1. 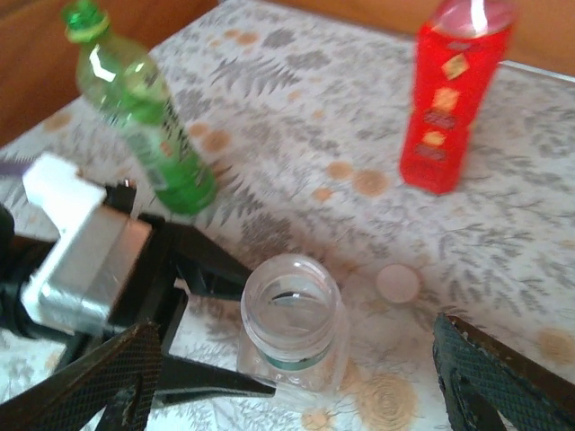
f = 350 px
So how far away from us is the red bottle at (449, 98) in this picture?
27.7 centimeters
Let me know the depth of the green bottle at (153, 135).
31.0 centimeters
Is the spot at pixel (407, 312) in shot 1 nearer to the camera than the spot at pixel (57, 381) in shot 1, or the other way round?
The spot at pixel (57, 381) in shot 1
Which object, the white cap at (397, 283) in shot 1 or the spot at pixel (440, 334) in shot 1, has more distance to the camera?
The white cap at (397, 283) in shot 1
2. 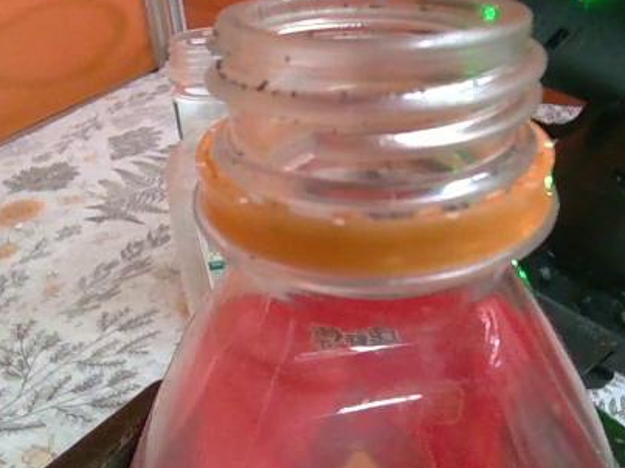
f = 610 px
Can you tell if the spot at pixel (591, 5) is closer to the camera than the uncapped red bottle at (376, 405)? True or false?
False
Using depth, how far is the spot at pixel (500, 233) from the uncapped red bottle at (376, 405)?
2.8 centimeters
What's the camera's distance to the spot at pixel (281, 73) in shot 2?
7.9 centimeters
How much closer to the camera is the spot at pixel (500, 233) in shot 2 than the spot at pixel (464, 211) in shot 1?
27.1 centimeters
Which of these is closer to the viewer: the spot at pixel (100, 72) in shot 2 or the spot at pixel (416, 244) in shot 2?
The spot at pixel (416, 244) in shot 2
